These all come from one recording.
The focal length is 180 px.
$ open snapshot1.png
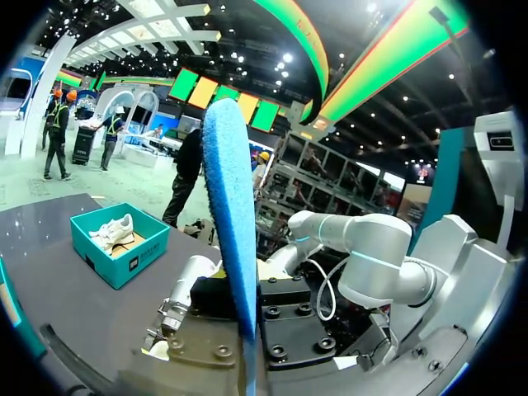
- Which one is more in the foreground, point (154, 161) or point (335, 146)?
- Point (154, 161).
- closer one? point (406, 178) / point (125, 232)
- Point (125, 232).
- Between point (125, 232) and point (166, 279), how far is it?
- Roughly 27 cm.
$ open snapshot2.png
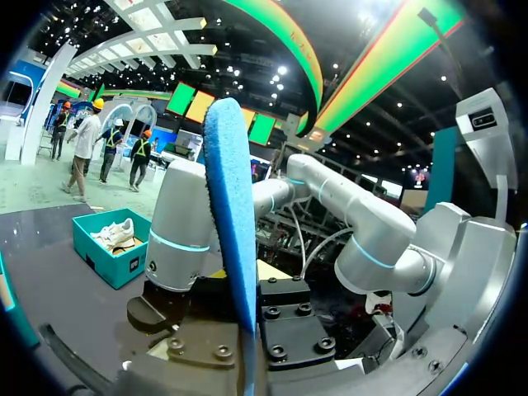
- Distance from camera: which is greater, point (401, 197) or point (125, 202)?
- Point (401, 197).
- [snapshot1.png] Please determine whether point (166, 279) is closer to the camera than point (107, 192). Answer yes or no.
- Yes.
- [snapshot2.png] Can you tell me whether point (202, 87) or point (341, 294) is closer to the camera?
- Point (341, 294).
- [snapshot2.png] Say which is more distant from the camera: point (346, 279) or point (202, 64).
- Point (202, 64).
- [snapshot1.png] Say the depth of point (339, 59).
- Roughly 308 cm.
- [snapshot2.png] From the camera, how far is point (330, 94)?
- Roughly 411 cm.
